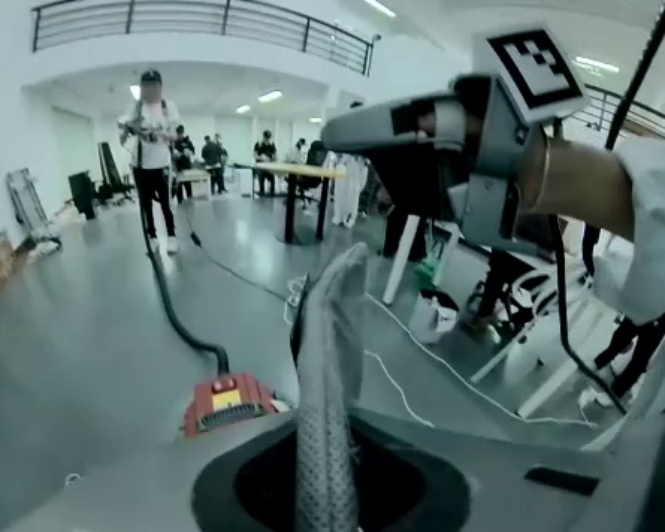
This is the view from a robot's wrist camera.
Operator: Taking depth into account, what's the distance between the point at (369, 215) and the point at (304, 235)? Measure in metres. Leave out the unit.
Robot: 1.83
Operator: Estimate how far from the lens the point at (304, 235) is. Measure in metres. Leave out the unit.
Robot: 2.72
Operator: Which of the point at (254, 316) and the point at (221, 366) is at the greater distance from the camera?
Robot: point at (254, 316)
